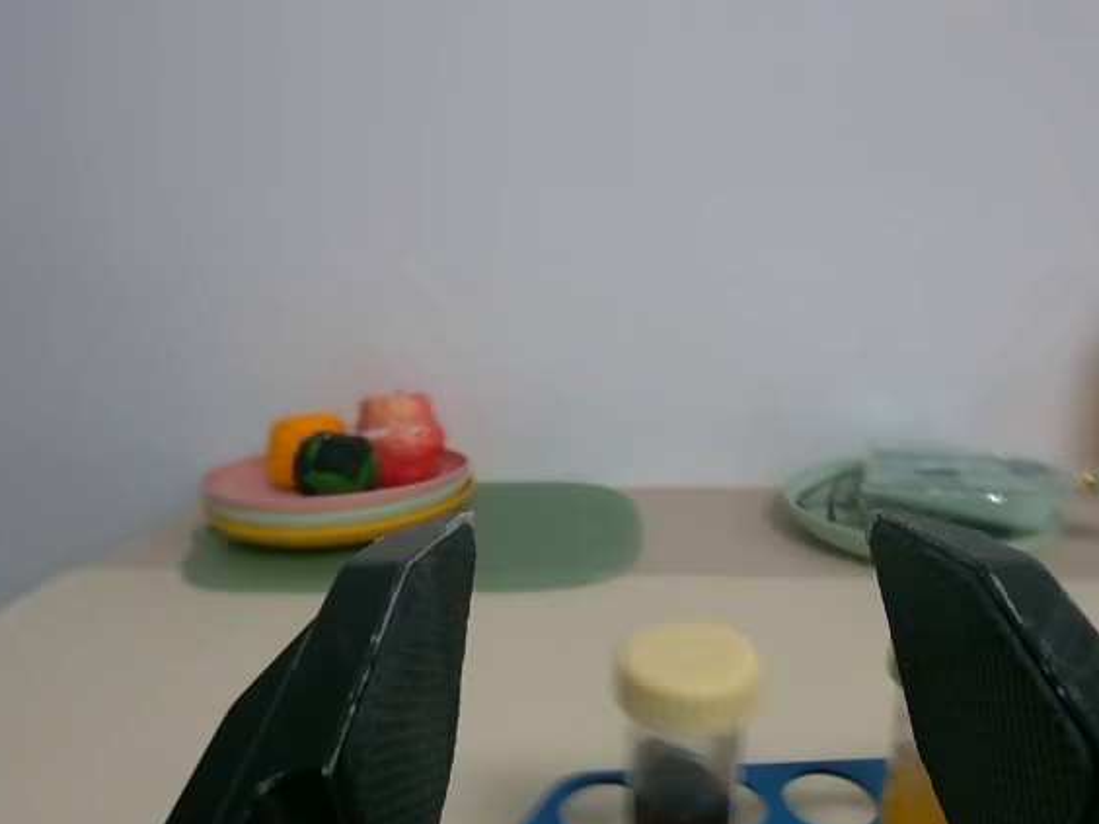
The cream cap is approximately 35 mm in width.
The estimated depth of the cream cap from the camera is 182 mm.
